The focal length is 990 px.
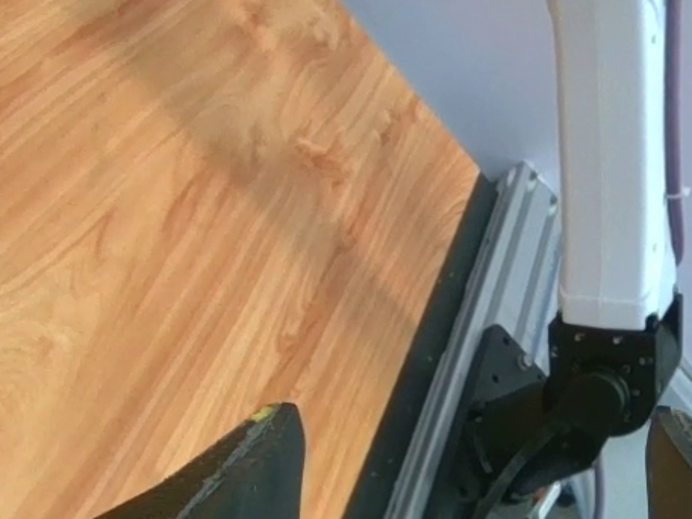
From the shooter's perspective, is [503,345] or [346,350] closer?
[346,350]

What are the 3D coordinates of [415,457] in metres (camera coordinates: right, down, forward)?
(0.042, 0.116, 0.570)

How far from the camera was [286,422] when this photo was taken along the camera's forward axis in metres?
0.136

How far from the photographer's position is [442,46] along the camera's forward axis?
0.782m

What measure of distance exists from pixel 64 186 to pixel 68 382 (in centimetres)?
9.9

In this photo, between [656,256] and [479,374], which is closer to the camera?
[656,256]

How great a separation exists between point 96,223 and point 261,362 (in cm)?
10.8

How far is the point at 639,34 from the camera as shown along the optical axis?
0.463 metres

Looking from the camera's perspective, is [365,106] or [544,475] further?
[365,106]

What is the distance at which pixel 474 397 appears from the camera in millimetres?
623

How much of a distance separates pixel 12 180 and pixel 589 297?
288mm

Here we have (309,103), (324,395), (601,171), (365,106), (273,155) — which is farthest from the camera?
(365,106)

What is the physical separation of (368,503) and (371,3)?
0.411 metres

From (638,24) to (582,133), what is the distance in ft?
0.201

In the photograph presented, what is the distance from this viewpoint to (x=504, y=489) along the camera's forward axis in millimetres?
571

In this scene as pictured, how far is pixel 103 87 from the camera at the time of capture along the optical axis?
53.0 cm

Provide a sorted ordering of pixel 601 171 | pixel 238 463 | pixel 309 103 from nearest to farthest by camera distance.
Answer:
pixel 238 463, pixel 601 171, pixel 309 103

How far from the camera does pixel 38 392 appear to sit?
424 mm

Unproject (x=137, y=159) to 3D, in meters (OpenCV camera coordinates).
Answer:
(-0.104, -0.050, 0.524)

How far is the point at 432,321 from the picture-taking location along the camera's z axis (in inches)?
25.56

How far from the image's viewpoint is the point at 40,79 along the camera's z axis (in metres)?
0.502

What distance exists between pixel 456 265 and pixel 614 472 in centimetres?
20.5

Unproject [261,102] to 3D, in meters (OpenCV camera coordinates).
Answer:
(-0.049, -0.096, 0.621)
